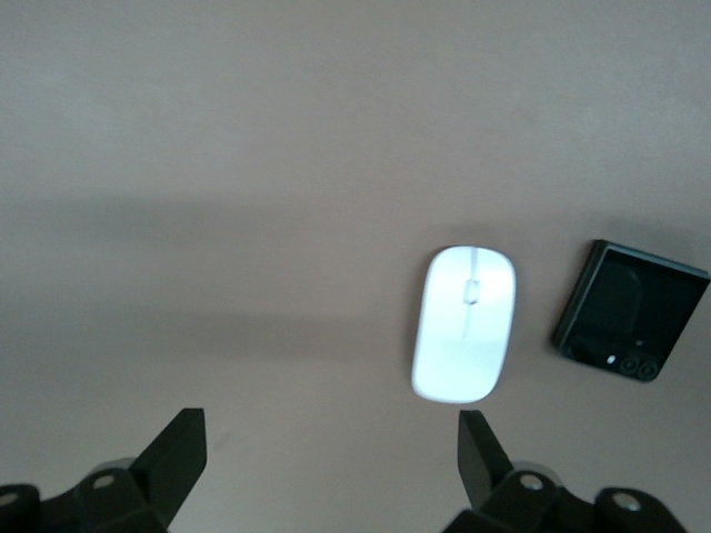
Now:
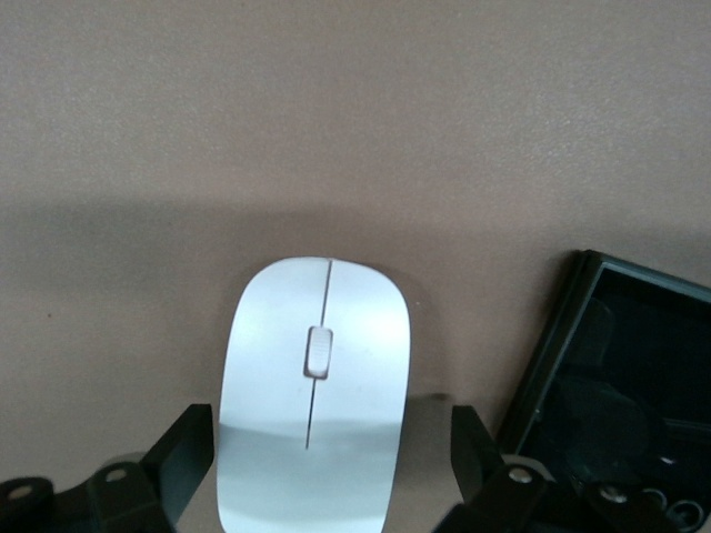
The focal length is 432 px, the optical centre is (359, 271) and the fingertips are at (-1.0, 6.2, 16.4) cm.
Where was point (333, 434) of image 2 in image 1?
[476, 331]
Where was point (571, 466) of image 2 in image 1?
[590, 349]
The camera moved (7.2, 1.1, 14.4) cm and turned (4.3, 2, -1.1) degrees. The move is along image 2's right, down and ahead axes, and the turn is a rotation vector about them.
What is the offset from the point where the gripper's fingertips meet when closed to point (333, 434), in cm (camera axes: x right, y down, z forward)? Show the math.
In image 1: (476, 331)
Lens distortion: small
With the camera's turn undone = (476, 331) rotated by (-4.3, -2, 1.1) degrees = (460, 366)
Parallax in x = 460 - 333 = 127 px
Pixels from centre = 460 - 359 = 101 px
Depth = (focal length * move right - pixels from centre * move ahead) / parallax = (432 * 7.2 - 101 * 14.4) / 127 = (3110.4 - 1454.4) / 127 = 1656 / 127 = 13.0 cm
Right of the camera = (x - centre x) * depth / focal length = (333 - 359) * 13.0 / 432 = -0.8 cm
Down from the camera = (y - centre y) * depth / focal length = (434 - 271) * 13.0 / 432 = 4.9 cm
Offset = (right, down, depth) - fingertips = (-0.8, 4.9, 13.0) - (-1.0, 6.2, 16.4) = (0.2, -1.3, -3.4) cm
Is that point where the fingertips would close? maybe
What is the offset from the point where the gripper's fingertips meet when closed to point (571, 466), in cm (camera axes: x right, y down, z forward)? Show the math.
In image 1: (590, 349)
Lens distortion: small
With the camera's turn undone = (590, 349) rotated by (-4.3, -2, 1.1) degrees = (573, 386)
Parallax in y = 386 - 466 = -80 px
Pixels from centre = 386 - 271 = 115 px
Depth = (focal length * move down - pixels from centre * move ahead) / parallax = (432 * 1.1 - 115 * 14.4) / (-80) = (475.2 - 1656) / (-80) = -1180.8 / (-80) = 14.8 cm
Right of the camera ≈ 7.4 cm
Down from the camera ≈ 6.8 cm
Offset = (right, down, depth) - fingertips = (7.4, 6.8, 14.8) - (-1.0, 6.2, 16.4) = (8.4, 0.6, -1.6) cm
Is that point where the fingertips would close? no
